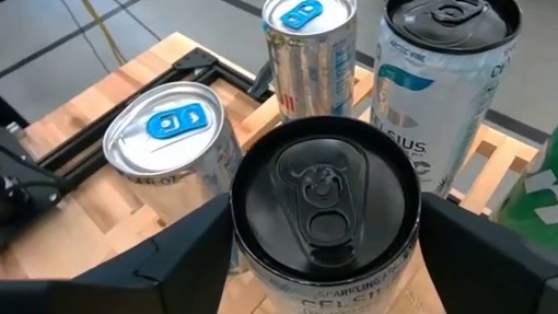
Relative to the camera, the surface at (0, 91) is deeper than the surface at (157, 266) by 199 centimeters.
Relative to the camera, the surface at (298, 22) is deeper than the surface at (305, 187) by 9 centimeters.
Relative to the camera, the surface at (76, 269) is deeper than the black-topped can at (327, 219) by 36 centimeters.
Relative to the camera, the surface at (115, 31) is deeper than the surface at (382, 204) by 222 centimeters.
